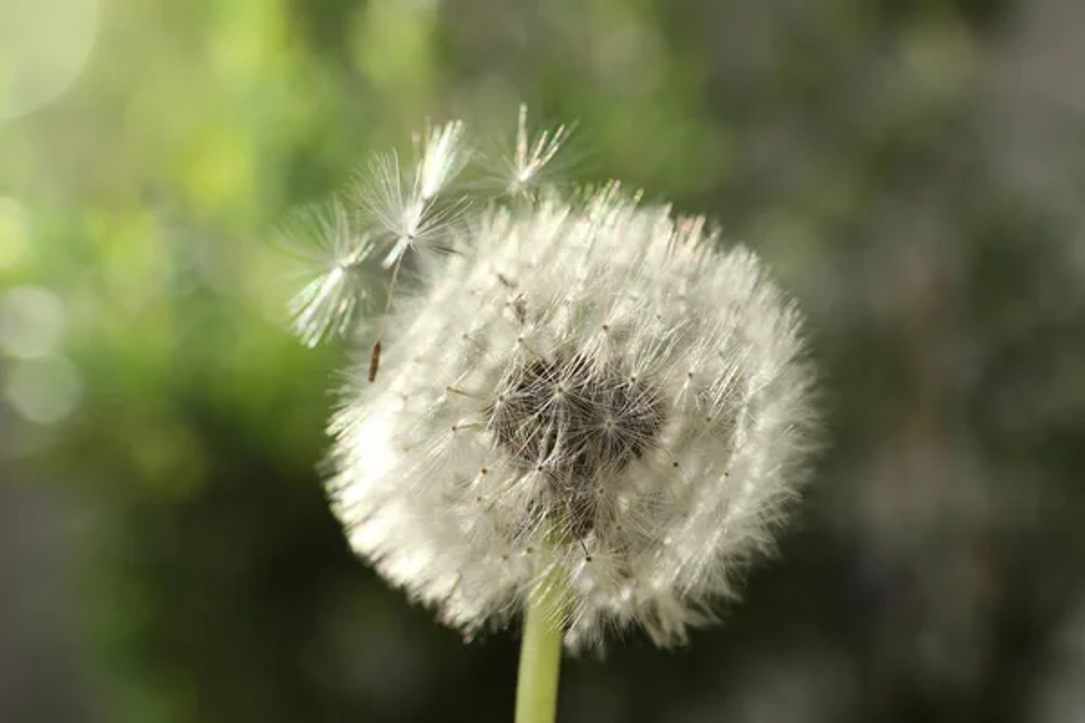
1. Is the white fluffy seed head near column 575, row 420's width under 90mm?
Yes
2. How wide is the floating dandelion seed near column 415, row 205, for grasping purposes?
8mm
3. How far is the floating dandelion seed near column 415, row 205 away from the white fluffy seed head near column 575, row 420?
21mm
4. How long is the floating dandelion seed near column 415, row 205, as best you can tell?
20mm
